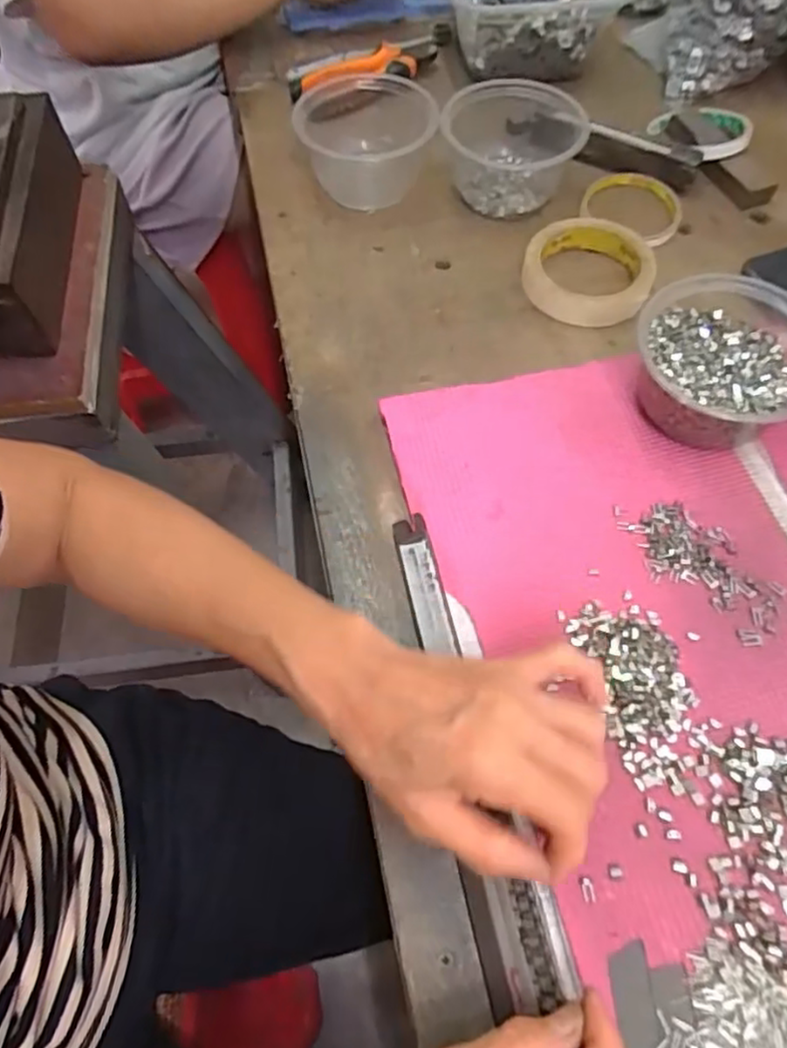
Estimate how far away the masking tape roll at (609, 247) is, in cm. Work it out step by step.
Endpoints: (520, 272), (656, 272)
Real span ≈ 10.7 cm
Span in pixels = 656 - 520 = 136 px
Focal length ≈ 660 px
Distance from the camera = focal length × real span / span in pixels = 660 × 10.7 / 136 = 51.9 cm
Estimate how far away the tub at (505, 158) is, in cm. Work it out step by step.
Endpoints: (441, 135), (589, 135)
Real span ≈ 12.5 cm
Span in pixels = 589 - 441 = 148 px
Distance from the camera = focal length × real span / span in pixels = 660 × 12.5 / 148 = 55.7 cm
